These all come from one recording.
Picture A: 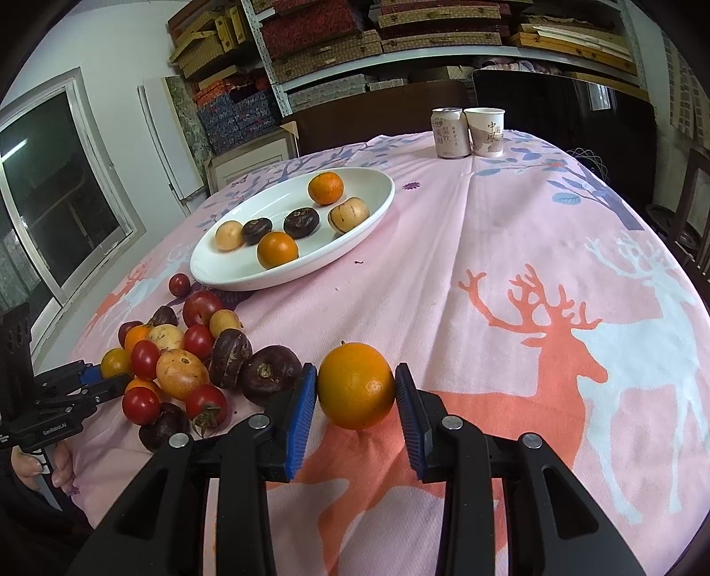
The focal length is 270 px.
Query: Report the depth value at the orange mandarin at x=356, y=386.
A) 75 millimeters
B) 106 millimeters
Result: B)
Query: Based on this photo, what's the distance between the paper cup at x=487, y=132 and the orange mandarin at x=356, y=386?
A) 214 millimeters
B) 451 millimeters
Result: B)
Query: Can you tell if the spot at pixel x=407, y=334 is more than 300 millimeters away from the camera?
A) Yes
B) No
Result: B)
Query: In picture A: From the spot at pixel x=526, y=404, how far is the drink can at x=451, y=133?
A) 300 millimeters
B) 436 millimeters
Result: B)
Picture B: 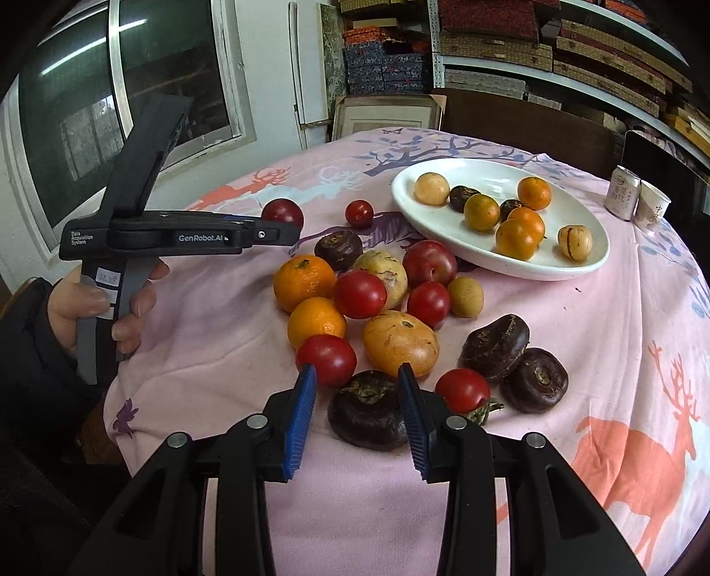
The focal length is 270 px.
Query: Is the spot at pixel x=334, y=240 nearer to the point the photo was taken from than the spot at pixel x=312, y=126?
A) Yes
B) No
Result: A)
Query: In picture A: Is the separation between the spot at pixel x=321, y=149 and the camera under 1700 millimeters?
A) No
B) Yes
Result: B)
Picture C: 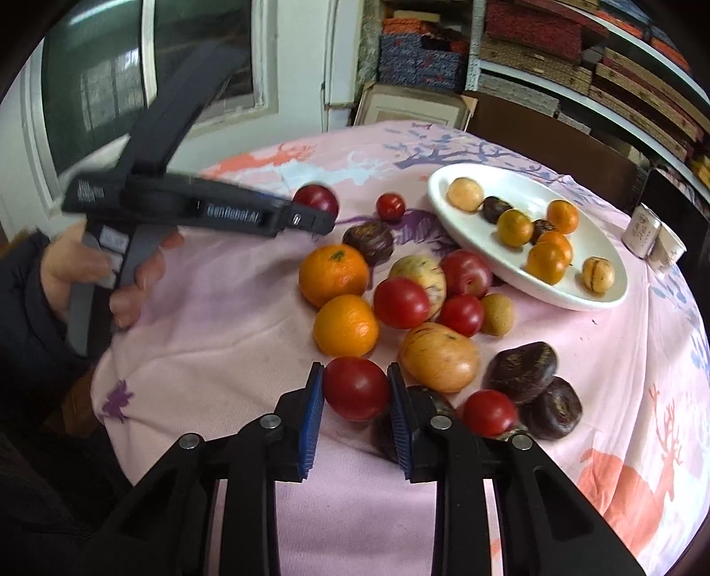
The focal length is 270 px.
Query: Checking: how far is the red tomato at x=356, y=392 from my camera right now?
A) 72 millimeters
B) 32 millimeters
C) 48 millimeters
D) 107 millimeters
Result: D)
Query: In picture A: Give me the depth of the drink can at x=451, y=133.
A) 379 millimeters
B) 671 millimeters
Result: A)
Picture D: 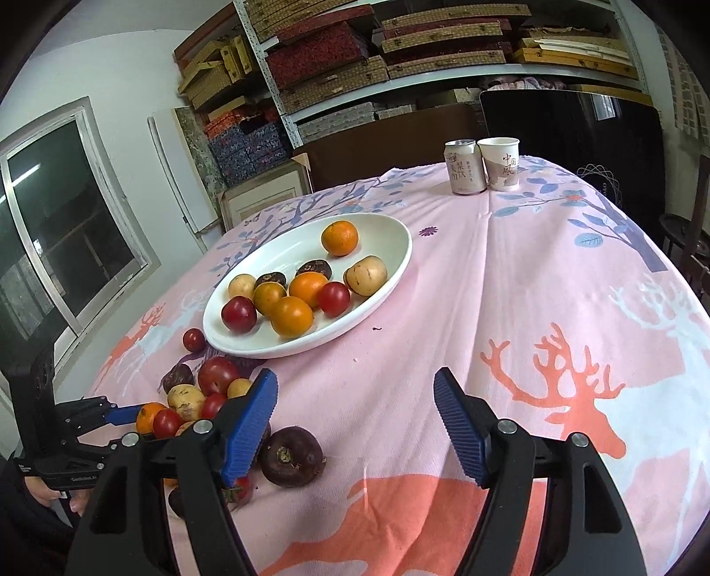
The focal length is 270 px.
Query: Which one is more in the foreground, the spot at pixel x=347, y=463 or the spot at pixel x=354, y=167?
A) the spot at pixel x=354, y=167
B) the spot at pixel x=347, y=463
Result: B)
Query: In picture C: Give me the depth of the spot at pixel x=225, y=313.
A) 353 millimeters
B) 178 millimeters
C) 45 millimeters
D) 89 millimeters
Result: B)
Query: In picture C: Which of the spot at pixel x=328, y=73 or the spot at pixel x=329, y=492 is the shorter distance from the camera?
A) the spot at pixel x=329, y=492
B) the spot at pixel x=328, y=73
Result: A)
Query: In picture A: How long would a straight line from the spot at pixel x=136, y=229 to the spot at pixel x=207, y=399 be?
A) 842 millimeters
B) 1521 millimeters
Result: B)
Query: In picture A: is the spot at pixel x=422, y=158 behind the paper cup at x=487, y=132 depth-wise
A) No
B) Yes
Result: B)
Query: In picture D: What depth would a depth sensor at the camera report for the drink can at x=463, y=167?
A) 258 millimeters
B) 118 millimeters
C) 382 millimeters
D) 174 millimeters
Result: C)
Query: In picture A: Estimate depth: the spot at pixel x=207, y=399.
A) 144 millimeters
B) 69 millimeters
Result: A)
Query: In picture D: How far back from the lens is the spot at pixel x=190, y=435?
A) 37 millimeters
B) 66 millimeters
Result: B)
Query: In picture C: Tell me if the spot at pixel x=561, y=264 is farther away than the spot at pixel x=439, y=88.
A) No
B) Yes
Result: A)
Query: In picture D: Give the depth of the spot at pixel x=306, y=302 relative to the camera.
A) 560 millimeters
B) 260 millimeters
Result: B)
